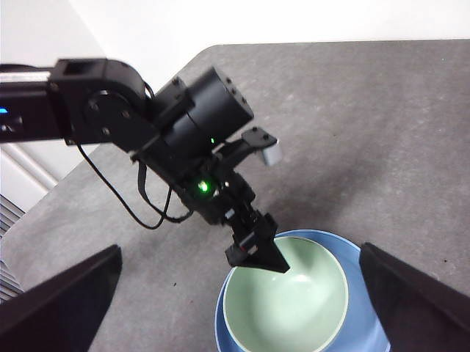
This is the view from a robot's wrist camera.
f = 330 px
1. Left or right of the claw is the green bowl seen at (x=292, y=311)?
Right
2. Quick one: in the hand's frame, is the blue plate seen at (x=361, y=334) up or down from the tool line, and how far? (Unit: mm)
Down: 212 millimeters
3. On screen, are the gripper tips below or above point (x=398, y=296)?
Above
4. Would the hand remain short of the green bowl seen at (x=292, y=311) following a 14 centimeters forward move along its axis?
Yep
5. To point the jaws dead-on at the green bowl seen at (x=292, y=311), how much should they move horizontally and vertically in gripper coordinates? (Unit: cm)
Right: 6.0 centimeters, then down: 21.7 centimeters
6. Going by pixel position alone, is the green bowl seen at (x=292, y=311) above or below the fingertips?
Below
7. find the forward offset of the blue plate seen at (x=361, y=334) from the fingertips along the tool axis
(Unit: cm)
16.3 centimeters
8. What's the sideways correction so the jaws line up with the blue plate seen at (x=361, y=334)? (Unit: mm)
Right: 127 millimeters
